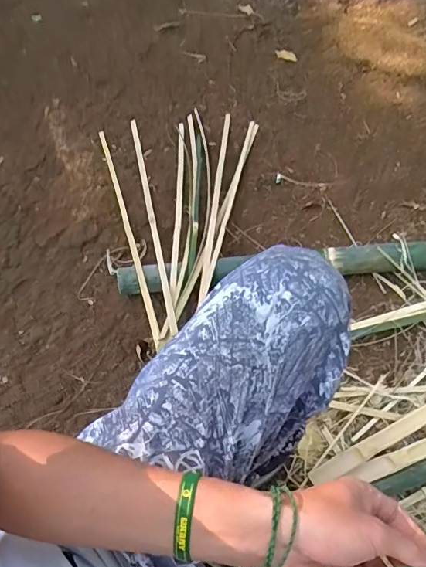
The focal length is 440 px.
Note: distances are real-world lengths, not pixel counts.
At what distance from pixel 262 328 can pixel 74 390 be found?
1.837ft

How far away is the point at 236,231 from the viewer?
3.257ft

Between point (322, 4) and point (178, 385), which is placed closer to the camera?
point (178, 385)

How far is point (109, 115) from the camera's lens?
1.25 metres

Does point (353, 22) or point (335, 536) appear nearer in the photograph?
point (335, 536)

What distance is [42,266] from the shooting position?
0.98 m

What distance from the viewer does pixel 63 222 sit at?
3.444 feet

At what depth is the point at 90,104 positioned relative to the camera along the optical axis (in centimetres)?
130.1

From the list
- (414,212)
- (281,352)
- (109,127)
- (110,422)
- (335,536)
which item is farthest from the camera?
(109,127)

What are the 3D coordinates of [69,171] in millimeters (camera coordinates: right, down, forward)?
(-368, -283, 1167)

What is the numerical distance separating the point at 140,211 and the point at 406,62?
34.25 inches

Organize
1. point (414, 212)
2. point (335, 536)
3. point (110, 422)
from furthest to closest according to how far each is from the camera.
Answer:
point (414, 212)
point (110, 422)
point (335, 536)

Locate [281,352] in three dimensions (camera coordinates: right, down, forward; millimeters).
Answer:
(58, 60, 375)

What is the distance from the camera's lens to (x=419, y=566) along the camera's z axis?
301 mm

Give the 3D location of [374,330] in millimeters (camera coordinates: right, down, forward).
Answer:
(299, 89, 830)

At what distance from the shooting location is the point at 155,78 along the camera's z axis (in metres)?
1.30

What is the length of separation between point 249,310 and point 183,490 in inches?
6.10

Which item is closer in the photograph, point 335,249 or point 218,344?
point 218,344

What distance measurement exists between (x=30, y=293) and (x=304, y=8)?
1195 millimetres

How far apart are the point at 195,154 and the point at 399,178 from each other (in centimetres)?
47.9

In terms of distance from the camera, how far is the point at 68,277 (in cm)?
96.7

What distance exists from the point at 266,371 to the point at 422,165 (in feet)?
2.96

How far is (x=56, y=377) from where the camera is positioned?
0.82 m
